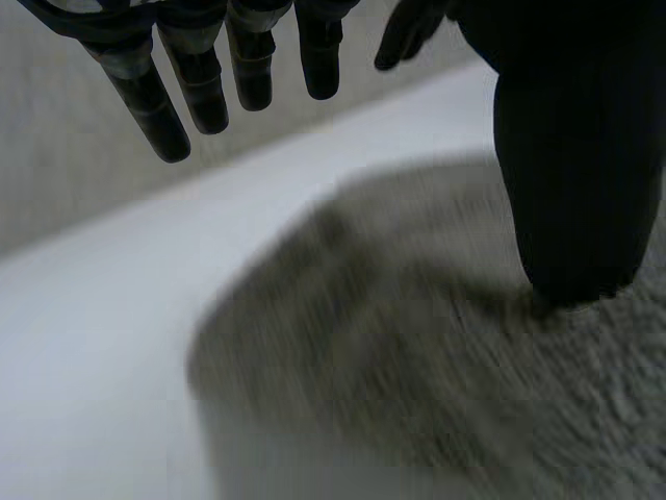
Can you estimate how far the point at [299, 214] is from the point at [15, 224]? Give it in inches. 17.2
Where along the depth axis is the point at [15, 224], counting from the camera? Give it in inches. 21.7
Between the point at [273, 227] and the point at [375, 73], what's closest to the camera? point at [273, 227]
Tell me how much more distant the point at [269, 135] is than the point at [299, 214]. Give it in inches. 11.8
